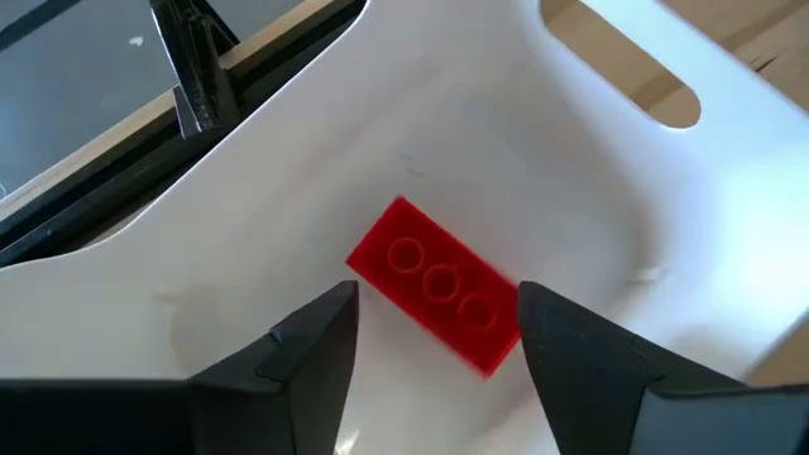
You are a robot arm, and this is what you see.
Q1. Along the gripper's forward direction, how far do the fingertips have left to the red block (centimetres)? Reply in plain English.
A1. It's 3.0 cm.

